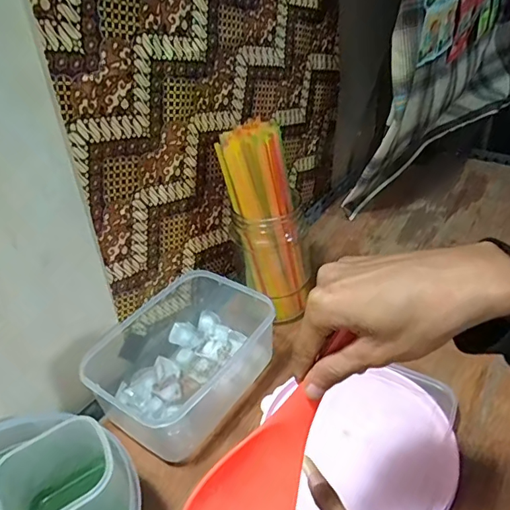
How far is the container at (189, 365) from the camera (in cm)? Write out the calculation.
Opposite edges: (245, 285), (123, 431)
Physical size ~ 21.9 cm
Size in the image = sqrt((245 - 123)**2 + (431 - 285)**2) = 190 px
Focal length ~ 480 px
Distance = focal length * physical size / size in the image = 480 * 21.9 / 190 = 55.3 cm
